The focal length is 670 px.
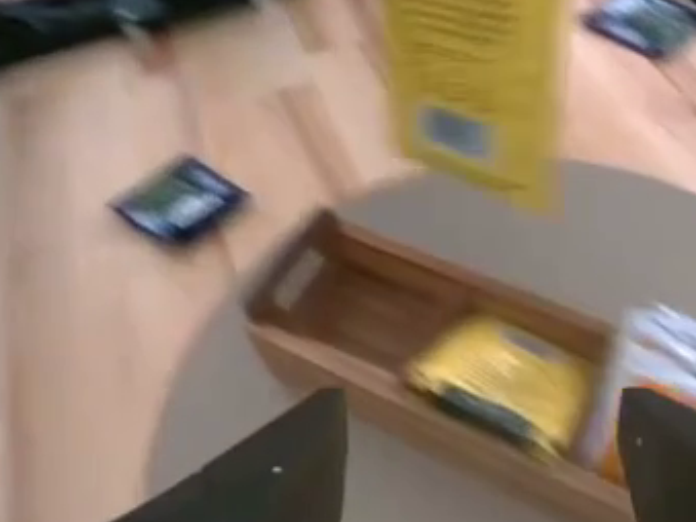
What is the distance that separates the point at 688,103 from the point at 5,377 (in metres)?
0.458

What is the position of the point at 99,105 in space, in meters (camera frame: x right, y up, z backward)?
(-0.186, 0.117, -0.539)

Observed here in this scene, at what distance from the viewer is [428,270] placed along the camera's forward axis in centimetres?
32.8

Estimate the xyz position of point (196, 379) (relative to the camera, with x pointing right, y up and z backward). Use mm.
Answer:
(-81, -64, -368)

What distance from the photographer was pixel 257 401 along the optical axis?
35.3cm

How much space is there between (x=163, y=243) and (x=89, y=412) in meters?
0.116

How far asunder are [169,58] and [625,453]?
0.534 meters

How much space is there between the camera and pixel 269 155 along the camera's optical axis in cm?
47.2

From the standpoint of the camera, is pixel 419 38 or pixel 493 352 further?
pixel 493 352

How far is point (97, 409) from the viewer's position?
1.216 feet

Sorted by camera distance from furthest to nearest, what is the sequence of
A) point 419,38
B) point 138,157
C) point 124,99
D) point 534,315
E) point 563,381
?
point 124,99 → point 138,157 → point 534,315 → point 563,381 → point 419,38

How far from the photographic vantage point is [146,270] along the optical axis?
426 mm

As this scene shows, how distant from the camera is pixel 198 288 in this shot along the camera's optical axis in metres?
0.409

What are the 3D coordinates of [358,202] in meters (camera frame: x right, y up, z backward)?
(0.008, 0.037, -0.427)

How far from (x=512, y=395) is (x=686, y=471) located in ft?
0.639

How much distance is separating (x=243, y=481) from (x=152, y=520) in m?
0.011

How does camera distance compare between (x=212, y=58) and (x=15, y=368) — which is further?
(x=212, y=58)

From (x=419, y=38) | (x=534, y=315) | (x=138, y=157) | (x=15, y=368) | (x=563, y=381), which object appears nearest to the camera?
(x=419, y=38)

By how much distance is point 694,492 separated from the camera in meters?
0.076

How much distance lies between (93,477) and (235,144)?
0.789ft

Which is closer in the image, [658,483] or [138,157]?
[658,483]

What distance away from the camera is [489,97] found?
0.596 feet

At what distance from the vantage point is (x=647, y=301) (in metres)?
0.344
